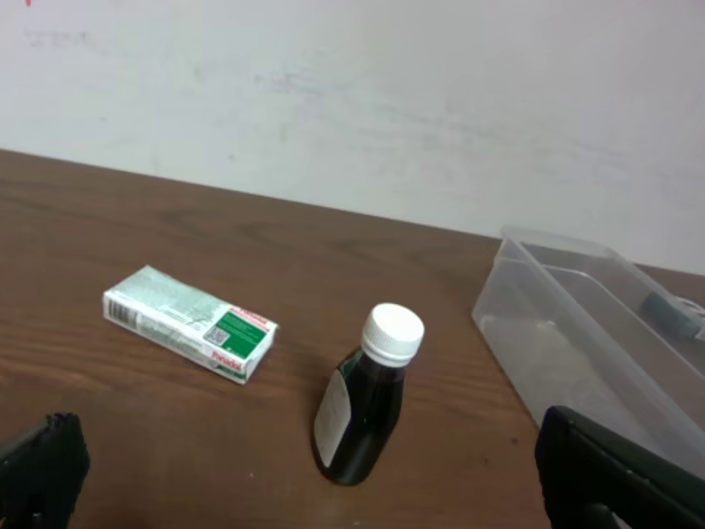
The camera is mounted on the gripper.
Splitting the image down the middle and listing items per half, on which half's list, left or right, does the box at (206, 329) not appear? -> right
Suppose a robot drags the box at (206, 329) a little to the left. Relative to the image, is that toward the centre or away from the centre? -> away from the centre
